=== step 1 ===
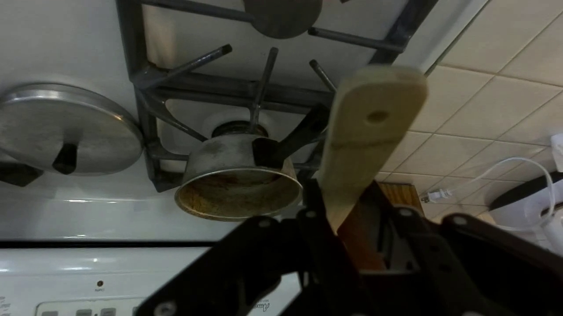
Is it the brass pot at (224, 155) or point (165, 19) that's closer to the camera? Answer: point (165, 19)
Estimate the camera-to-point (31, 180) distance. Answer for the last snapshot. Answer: around 46.7 cm
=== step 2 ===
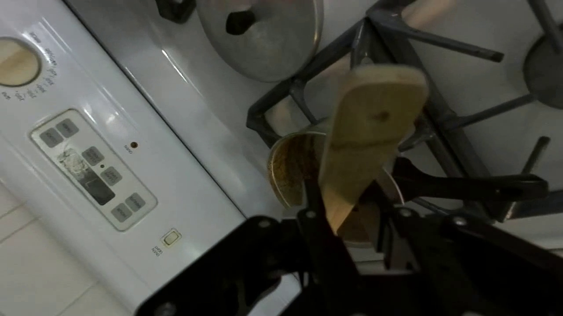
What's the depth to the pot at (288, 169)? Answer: around 41.5 cm
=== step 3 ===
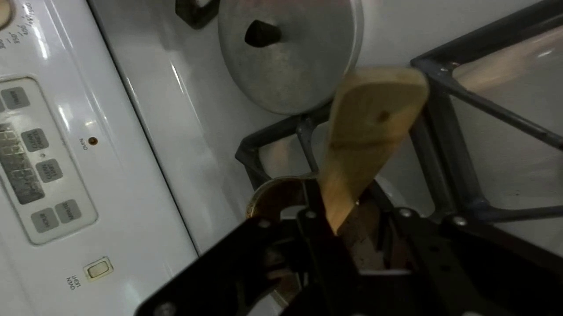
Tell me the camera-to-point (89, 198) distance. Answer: around 30.1 cm
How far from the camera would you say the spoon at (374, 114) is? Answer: around 10.7 cm
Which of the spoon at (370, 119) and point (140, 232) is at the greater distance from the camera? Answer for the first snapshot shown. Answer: point (140, 232)
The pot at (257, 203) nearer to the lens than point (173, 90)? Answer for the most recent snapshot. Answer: yes
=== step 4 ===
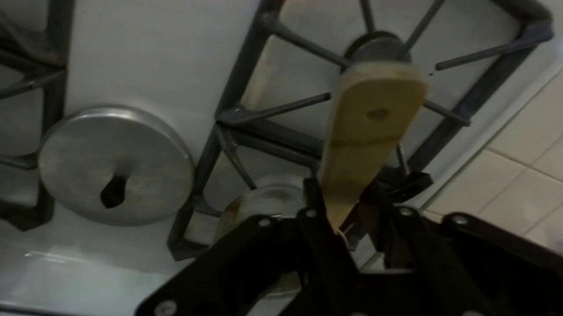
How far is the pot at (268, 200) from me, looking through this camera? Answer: around 35.5 cm
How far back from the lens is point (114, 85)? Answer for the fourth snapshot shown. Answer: around 31.7 cm
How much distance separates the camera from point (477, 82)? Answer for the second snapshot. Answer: around 30.6 cm
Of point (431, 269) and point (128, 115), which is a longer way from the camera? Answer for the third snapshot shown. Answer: point (128, 115)
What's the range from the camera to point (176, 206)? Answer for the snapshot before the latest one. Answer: around 34.8 cm
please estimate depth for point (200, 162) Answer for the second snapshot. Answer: around 45.7 cm
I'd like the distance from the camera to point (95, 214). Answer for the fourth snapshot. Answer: around 37.1 cm
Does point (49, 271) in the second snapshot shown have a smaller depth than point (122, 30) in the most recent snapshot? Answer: no
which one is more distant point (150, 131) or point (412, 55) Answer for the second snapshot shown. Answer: point (150, 131)
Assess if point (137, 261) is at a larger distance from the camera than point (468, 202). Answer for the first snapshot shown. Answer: no
